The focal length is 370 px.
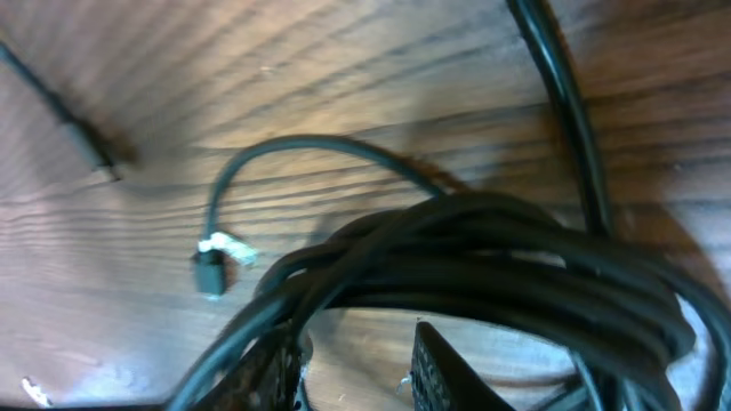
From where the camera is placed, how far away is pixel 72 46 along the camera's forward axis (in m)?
0.134

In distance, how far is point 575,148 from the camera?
0.074 metres

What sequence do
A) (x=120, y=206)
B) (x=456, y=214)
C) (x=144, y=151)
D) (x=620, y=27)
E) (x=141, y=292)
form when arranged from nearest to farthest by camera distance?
(x=620, y=27) → (x=456, y=214) → (x=144, y=151) → (x=120, y=206) → (x=141, y=292)

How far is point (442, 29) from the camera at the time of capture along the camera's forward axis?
0.077m

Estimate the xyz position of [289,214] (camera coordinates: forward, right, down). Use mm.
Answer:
(126, -25, 4)

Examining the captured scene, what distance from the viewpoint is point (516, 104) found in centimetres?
7.8

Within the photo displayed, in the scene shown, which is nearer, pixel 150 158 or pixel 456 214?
pixel 456 214

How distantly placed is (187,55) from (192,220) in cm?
7.0

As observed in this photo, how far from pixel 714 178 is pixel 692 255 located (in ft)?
0.058

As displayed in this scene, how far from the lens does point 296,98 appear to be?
0.334 ft

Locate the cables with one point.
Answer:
(491, 268)

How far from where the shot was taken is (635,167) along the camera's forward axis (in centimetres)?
7.4

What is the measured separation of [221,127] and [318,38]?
4.9 cm

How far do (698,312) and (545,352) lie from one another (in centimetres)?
3.8

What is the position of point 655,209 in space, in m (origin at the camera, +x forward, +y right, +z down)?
(0.076, 0.060, 0.001)

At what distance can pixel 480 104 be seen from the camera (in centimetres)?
8.1

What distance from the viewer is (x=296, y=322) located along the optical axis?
8.8 centimetres

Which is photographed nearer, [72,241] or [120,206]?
[120,206]
